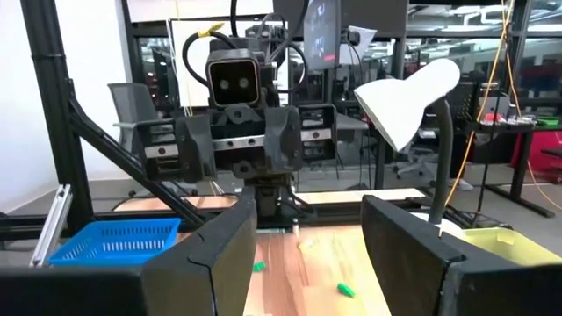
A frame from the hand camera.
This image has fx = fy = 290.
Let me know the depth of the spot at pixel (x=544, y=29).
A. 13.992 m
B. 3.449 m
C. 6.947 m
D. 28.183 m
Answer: B. 3.449 m
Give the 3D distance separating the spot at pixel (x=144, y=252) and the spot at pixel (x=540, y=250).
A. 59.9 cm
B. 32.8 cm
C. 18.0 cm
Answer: A. 59.9 cm
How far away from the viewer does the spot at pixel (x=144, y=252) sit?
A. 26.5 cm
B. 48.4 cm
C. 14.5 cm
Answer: B. 48.4 cm
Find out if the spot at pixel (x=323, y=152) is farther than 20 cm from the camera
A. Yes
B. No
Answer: A. Yes
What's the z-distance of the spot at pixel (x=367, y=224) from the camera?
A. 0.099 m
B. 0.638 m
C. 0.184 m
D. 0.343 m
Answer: A. 0.099 m
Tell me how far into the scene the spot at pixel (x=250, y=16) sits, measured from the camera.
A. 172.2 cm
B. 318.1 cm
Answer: B. 318.1 cm
